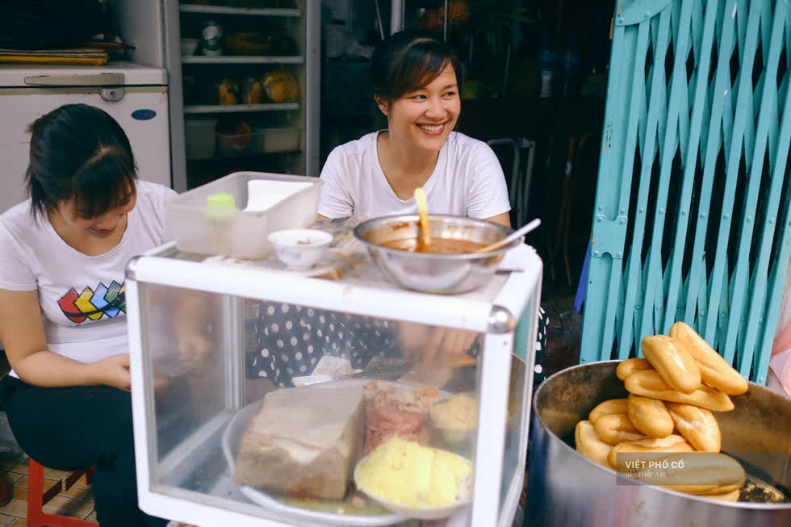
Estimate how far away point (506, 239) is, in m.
0.961
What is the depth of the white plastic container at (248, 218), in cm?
102.3
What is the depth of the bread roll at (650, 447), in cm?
134.4
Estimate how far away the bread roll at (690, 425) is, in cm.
136.8
